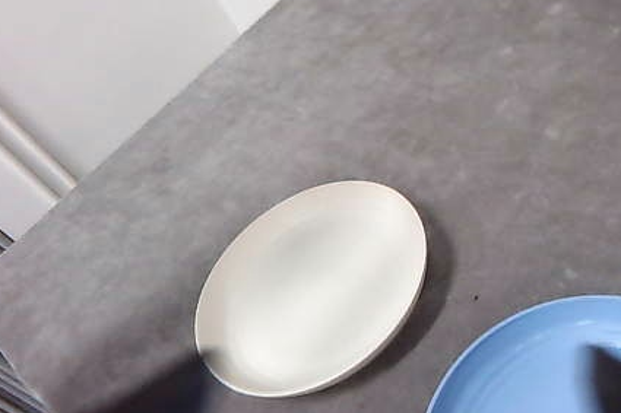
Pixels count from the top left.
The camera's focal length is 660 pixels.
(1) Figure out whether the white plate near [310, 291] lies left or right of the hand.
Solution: Left for the white plate near [310, 291].
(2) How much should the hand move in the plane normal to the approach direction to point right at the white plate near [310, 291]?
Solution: Move 2.8in left and 7.3in down.
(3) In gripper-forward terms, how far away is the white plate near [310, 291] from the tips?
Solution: Approximately 14.6in.
